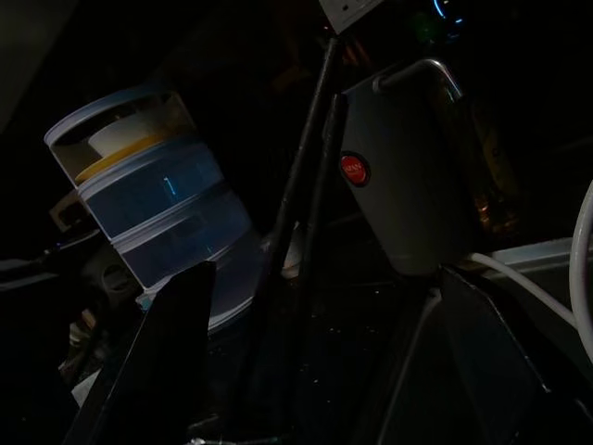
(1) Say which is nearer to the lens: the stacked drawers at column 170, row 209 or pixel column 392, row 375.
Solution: Pixel column 392, row 375 is closer.
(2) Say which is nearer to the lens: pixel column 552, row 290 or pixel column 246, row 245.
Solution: Pixel column 552, row 290 is closer.
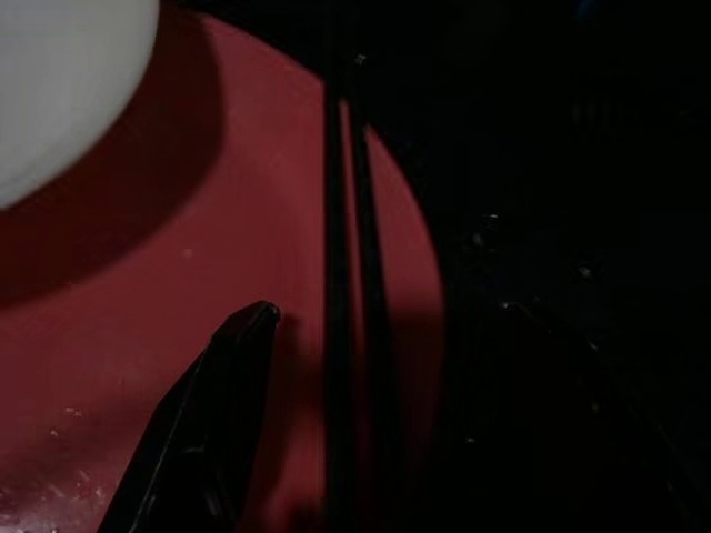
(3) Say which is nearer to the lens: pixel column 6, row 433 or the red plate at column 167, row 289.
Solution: Pixel column 6, row 433 is closer.
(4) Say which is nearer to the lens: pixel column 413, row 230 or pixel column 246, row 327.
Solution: Pixel column 246, row 327 is closer.
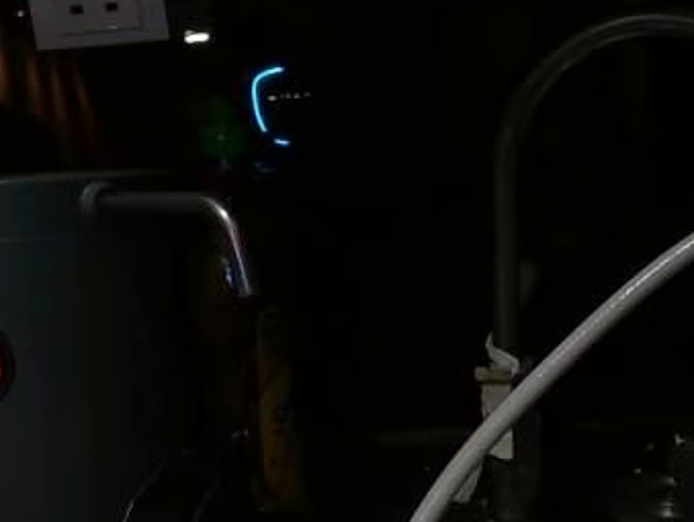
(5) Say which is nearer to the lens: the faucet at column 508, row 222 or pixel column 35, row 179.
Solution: Pixel column 35, row 179 is closer.
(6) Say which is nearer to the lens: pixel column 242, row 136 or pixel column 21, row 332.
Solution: Pixel column 21, row 332 is closer.
